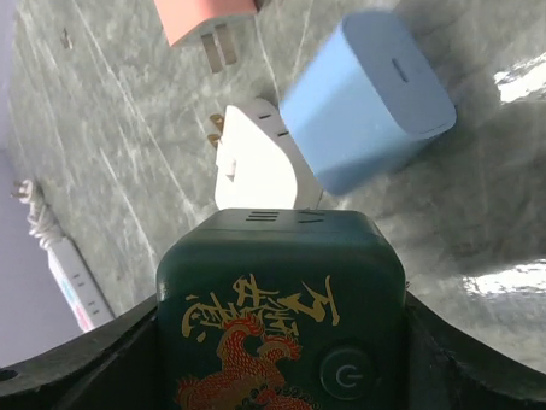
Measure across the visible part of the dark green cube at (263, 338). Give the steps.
Real size ≈ 5.6 cm
Edge pixels: (156, 336), (406, 342)
Size in pixels = sqrt((406 - 156)^2 + (342 - 336)^2) = 250 px
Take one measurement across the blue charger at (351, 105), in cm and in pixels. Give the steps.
Real size ≈ 4.7 cm
Edge pixels: (294, 141), (425, 59)
Size in pixels = sqrt((425 - 294)^2 + (141 - 59)^2) = 155 px
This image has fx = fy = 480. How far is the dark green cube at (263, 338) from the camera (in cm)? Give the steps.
Depth = focal length * real size / size in pixels = 480 * 5.6 / 250 = 10.8 cm
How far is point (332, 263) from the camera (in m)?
0.10
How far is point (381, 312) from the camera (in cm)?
10.3
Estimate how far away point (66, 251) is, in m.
0.63
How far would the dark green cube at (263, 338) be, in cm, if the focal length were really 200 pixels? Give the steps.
Depth = focal length * real size / size in pixels = 200 * 5.6 / 250 = 4.5 cm
